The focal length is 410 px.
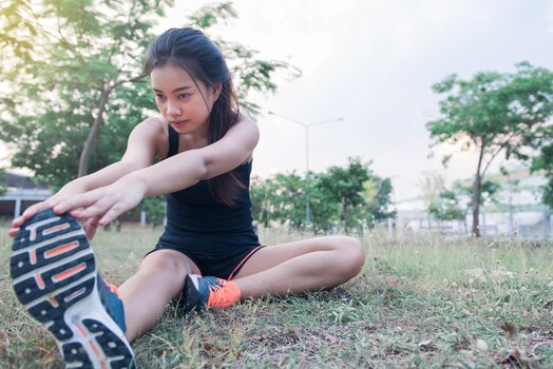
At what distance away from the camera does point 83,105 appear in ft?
46.3

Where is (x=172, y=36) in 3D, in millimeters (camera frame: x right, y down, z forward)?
(-452, -644, 1764)

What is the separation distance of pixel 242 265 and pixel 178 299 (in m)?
0.38

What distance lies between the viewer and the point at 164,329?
1506mm

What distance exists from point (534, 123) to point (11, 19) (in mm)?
14499

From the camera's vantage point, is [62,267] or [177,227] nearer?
[62,267]

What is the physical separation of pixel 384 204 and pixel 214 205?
37.1 m

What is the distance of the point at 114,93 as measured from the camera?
1002 centimetres

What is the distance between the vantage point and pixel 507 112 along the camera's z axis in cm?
1331

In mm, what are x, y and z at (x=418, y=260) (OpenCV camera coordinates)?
(1128, 608, 3265)

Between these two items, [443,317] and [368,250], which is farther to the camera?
[368,250]

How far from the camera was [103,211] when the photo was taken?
1142mm

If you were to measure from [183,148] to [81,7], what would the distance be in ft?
23.3

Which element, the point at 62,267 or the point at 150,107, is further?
the point at 150,107

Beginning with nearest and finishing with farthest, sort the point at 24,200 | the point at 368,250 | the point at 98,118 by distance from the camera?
1. the point at 368,250
2. the point at 98,118
3. the point at 24,200

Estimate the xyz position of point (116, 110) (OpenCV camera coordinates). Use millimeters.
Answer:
(-4956, -2307, 12586)

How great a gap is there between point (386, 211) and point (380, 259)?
2906cm

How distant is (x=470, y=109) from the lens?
44.9ft

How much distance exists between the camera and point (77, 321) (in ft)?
3.32

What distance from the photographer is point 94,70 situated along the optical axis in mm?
7724

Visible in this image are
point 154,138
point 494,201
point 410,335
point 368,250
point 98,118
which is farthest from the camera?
point 494,201

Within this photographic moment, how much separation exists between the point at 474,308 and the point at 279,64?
7.44 m

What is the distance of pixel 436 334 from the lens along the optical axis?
1.45 m
